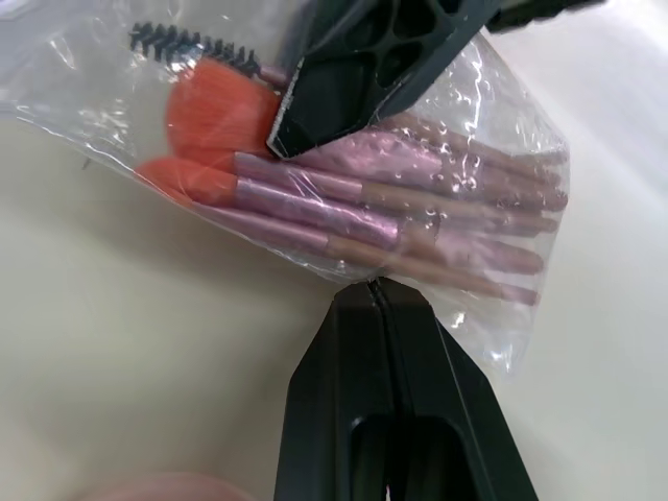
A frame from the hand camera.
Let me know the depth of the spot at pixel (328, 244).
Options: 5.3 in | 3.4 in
3.4 in

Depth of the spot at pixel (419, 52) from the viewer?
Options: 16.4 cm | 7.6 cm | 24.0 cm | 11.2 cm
7.6 cm

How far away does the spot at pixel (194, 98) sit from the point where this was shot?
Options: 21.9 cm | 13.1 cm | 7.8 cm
7.8 cm

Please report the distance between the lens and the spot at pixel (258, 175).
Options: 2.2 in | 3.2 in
3.2 in

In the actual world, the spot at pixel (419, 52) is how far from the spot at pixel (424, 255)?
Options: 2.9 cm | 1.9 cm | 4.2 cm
4.2 cm

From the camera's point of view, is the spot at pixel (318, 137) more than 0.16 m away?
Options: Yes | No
No

